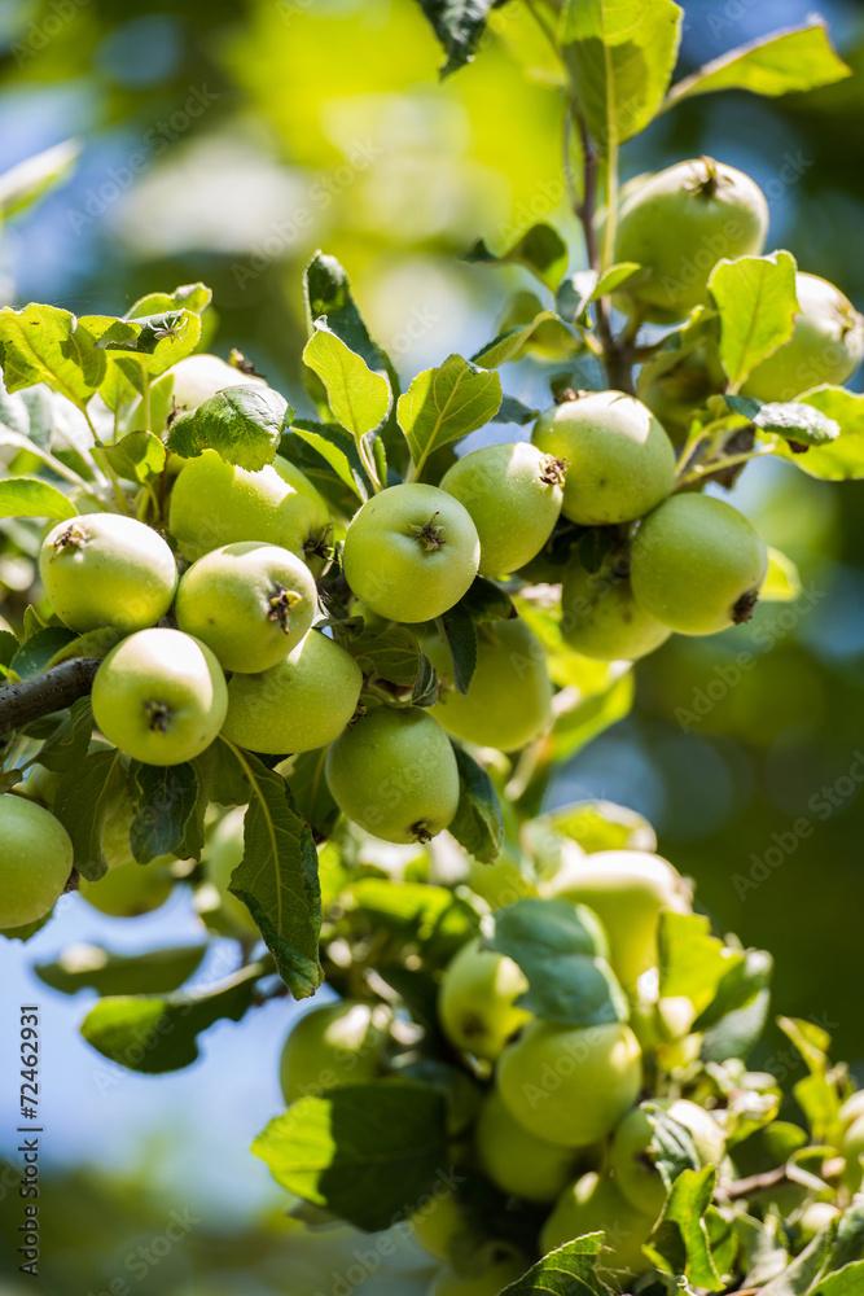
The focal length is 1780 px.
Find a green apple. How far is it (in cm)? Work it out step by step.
Location: (248, 508)
Edge pixels: (171, 498), (329, 519)
Size in the image = sqrt((329 - 171)^2 + (519 - 498)^2) = 159 px
Real size ≈ 4.5 cm
Depth = focal length * real size / size in the image = 1780 * 4.5 / 159 = 50.4 cm
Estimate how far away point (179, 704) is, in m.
0.449
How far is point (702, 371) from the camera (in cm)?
62.6
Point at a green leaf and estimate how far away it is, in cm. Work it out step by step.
Location: (281, 878)
Edge pixels: (250, 753), (302, 997)
Size in the image = sqrt((302 - 250)^2 + (997 - 753)^2) = 249 px
Real size ≈ 7.2 cm
Depth = focal length * real size / size in the image = 1780 * 7.2 / 249 = 51.5 cm
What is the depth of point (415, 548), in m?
0.482
